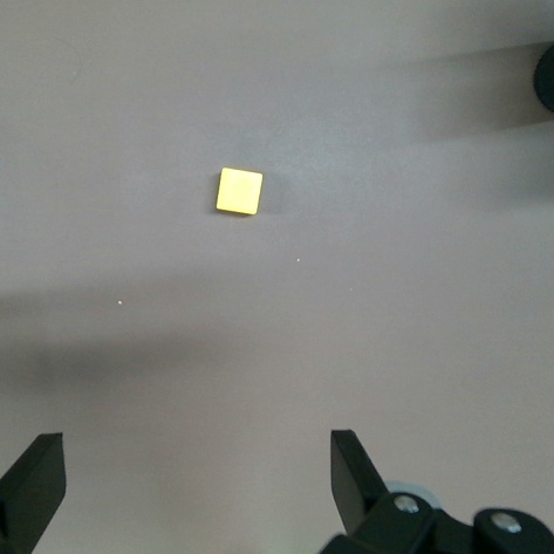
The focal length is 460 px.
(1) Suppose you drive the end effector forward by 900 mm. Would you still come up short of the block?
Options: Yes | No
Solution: No
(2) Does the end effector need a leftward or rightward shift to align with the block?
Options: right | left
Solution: right
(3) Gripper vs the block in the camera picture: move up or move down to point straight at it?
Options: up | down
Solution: up
